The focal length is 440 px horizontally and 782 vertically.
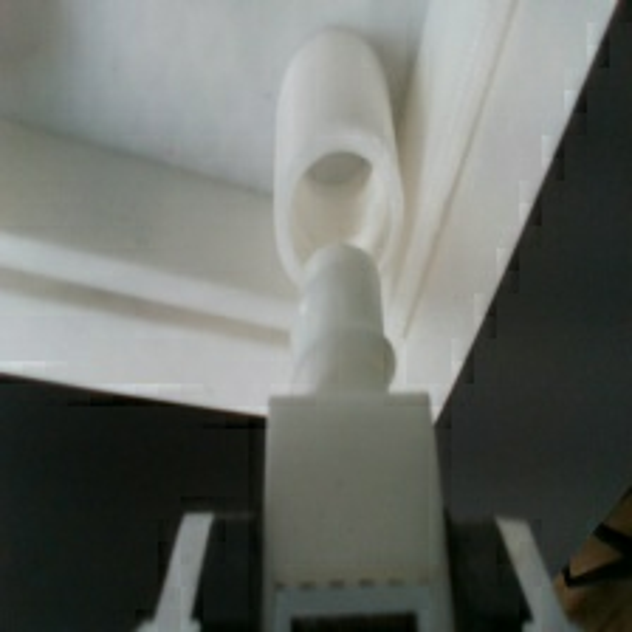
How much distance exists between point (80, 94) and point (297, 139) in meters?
0.06

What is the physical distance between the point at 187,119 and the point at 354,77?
4.9 centimetres

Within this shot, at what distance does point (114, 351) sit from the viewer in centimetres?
12.7

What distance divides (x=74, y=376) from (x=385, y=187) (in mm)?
94

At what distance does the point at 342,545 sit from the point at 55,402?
0.518ft

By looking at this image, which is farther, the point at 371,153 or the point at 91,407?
the point at 91,407

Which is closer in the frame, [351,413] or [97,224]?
[351,413]

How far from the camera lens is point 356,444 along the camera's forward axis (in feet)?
0.24

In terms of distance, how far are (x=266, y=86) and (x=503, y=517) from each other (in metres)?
0.19

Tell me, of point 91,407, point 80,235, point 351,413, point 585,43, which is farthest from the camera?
point 91,407

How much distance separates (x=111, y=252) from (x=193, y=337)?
25 mm

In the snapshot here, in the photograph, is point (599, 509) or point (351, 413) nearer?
point (351, 413)

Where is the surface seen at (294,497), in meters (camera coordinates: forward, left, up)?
(0.072, 0.004, -0.017)

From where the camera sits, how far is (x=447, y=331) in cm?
13.3

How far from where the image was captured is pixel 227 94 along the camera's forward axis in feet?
0.41

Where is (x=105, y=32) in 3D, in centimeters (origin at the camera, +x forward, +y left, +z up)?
(11.7, 5.6, 4.1)

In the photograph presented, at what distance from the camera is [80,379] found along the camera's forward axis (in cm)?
13.1

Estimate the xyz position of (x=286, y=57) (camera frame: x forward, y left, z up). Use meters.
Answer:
(0.122, 0.009, 0.039)

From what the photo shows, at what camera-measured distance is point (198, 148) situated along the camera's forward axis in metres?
0.13

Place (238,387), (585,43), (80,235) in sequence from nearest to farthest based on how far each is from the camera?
1. (585,43)
2. (80,235)
3. (238,387)

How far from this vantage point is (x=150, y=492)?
21.5 centimetres

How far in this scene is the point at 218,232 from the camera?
12.8 cm

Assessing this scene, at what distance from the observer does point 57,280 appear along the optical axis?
117 millimetres
